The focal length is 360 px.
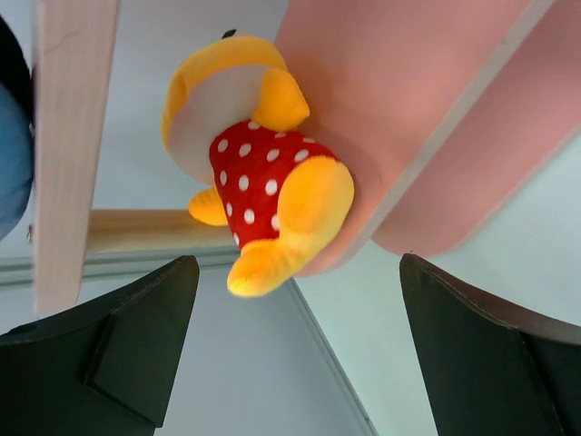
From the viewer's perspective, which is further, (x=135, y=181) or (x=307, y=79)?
(x=135, y=181)

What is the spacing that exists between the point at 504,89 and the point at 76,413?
1.190 feet

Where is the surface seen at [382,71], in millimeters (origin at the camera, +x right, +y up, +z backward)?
(52, 87, -208)

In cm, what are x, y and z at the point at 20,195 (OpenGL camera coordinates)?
(-11.1, 0.9, -14.1)

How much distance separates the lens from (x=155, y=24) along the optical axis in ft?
1.123

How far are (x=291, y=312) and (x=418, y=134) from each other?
505mm

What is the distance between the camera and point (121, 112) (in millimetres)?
390

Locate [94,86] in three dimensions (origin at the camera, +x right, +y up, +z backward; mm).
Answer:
(-56, 37, -99)

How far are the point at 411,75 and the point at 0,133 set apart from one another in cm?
18.8

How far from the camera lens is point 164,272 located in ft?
0.393

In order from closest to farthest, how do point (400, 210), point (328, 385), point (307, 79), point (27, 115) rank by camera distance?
point (27, 115) → point (307, 79) → point (400, 210) → point (328, 385)

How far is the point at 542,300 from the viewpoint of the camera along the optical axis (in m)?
0.309

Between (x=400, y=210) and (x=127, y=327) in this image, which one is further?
(x=400, y=210)

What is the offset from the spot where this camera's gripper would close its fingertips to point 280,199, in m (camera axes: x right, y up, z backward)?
(-0.009, 0.030, -0.047)

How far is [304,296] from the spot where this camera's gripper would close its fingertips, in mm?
442

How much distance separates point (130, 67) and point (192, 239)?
213 mm

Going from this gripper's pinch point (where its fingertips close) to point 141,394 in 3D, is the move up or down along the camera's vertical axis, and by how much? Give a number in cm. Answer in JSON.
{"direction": "down", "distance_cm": 3.0}

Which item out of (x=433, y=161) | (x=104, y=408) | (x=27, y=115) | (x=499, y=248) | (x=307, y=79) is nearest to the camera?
(x=104, y=408)

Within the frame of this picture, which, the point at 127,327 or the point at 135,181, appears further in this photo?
the point at 135,181

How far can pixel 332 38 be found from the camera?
24.1cm

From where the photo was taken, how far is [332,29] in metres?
0.241

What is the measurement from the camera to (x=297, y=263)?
0.216 m

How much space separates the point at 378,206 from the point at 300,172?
0.055 meters

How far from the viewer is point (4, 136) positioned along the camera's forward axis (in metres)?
0.127

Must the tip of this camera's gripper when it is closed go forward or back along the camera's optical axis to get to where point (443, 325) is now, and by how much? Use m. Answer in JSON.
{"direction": "back", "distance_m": 0.045}

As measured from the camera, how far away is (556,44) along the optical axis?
0.278 meters

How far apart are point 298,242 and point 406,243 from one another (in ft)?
0.721
